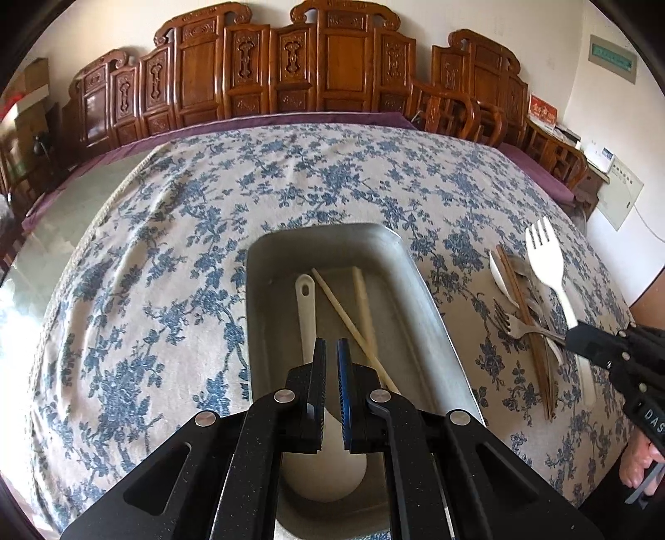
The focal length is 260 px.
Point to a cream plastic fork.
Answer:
(545, 258)

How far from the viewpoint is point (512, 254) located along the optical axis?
28.6 cm

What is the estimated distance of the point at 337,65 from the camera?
87.2cm

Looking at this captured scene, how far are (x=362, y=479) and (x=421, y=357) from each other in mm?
102

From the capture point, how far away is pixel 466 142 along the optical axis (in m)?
0.58

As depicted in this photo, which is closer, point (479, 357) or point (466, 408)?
point (466, 408)

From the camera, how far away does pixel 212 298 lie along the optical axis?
21.8 centimetres

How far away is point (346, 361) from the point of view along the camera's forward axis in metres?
0.10

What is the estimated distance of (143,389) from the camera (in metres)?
0.16

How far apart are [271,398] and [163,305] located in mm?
192

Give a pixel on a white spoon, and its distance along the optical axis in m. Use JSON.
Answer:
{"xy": [306, 308], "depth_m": 0.205}

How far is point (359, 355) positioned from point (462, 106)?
3.031ft

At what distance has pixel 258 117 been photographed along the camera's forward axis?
93.2 centimetres

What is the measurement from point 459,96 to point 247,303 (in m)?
0.93

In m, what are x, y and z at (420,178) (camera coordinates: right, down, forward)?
(0.148, -0.175, 0.385)

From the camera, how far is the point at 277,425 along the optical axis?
0.224ft

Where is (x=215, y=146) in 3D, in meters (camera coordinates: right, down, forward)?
(-0.242, -0.282, 0.434)

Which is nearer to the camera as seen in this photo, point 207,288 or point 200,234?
point 207,288

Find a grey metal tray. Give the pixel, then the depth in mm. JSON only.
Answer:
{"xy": [420, 287], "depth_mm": 175}

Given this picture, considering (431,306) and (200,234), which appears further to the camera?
(200,234)
